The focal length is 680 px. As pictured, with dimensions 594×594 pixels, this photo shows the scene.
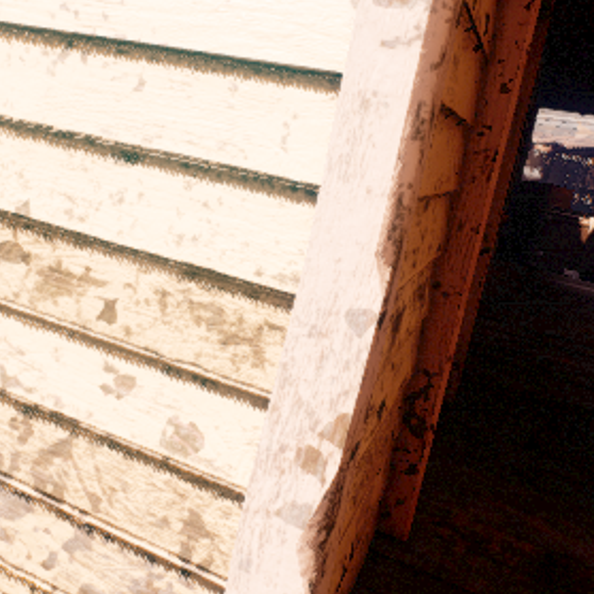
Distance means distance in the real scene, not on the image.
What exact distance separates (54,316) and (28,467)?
38 cm

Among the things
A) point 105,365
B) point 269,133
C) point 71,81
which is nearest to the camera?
point 269,133

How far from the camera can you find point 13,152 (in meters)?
1.50

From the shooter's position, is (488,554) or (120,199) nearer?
(120,199)

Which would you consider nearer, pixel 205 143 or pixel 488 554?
pixel 205 143

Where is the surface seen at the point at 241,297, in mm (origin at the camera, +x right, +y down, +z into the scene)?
(-118, -7, 1384)

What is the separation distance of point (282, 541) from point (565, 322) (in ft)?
20.7

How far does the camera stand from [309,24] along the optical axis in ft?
4.05

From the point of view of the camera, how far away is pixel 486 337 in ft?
19.3

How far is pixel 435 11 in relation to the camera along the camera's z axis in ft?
3.81

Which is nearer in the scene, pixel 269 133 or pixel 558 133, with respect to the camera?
pixel 269 133

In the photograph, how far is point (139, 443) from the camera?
150cm

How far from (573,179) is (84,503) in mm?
32275

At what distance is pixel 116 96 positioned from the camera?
1387 millimetres

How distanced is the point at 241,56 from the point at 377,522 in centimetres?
190

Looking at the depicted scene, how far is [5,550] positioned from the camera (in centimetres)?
168

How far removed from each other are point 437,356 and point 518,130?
1867 mm

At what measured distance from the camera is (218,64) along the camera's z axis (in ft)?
4.32

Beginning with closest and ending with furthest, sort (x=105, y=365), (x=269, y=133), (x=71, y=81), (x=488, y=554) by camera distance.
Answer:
(x=269, y=133) < (x=71, y=81) < (x=105, y=365) < (x=488, y=554)

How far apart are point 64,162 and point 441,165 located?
960 mm

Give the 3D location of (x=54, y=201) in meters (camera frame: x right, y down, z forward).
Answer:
(-0.55, -0.22, 1.47)

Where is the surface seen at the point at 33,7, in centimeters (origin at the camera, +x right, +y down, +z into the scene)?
(-59, -65, 141)

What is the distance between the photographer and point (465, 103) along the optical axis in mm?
1921
